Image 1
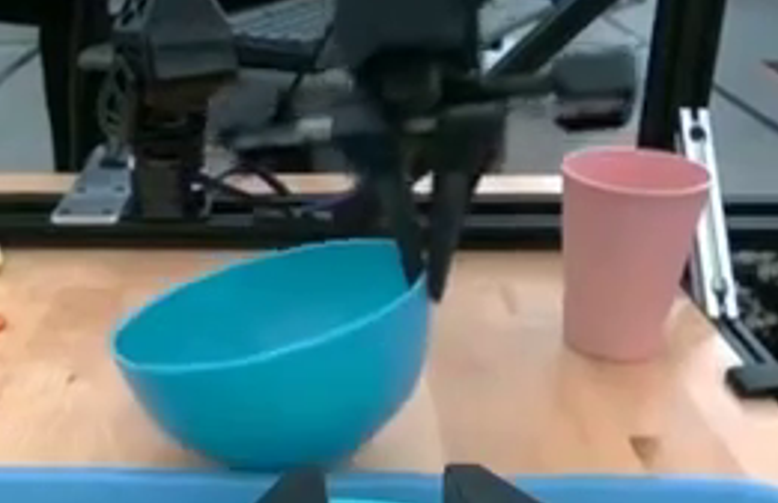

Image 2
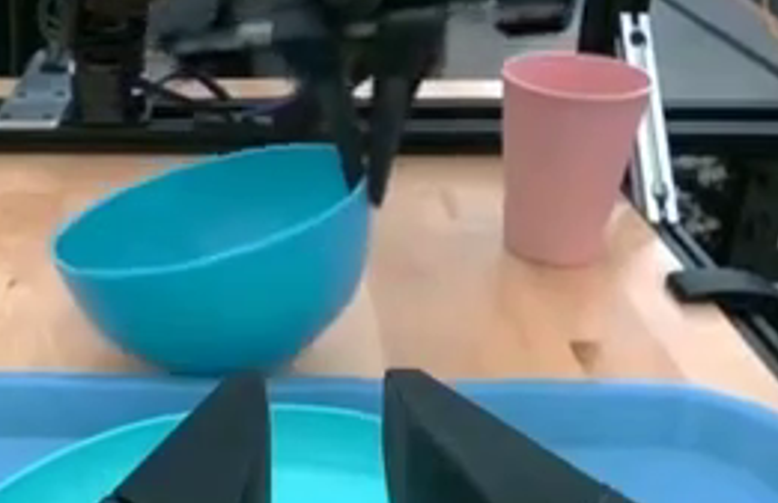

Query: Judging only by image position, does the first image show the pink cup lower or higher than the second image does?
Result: lower
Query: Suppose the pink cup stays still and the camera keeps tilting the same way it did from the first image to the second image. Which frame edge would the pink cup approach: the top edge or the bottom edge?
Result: the top edge
